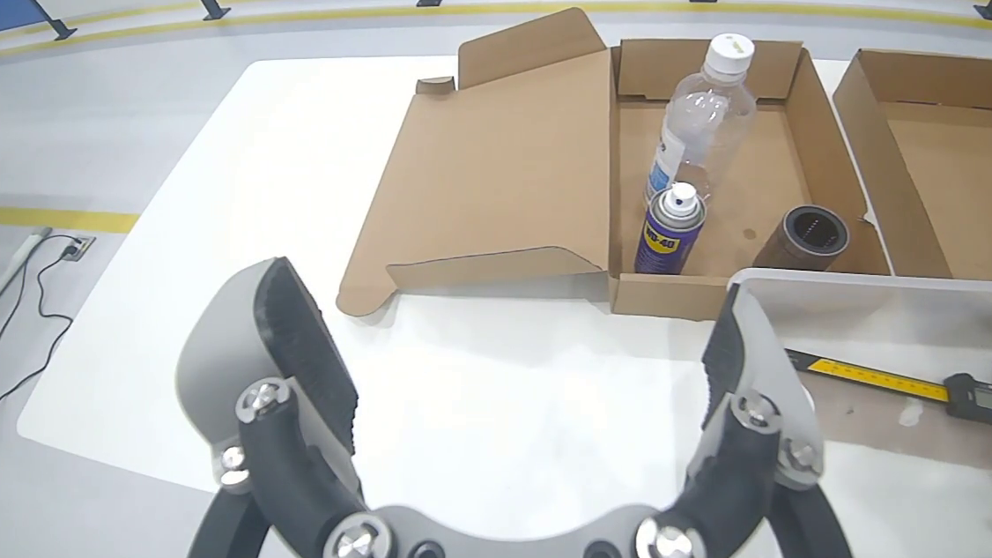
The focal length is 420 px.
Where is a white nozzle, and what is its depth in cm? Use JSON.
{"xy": [683, 196], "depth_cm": 30.9}
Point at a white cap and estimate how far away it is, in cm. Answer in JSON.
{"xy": [730, 56], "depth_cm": 28.0}
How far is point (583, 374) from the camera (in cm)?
36.3
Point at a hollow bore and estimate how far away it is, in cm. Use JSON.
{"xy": [805, 238], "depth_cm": 35.2}
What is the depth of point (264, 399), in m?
0.083
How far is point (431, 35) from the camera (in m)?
2.120
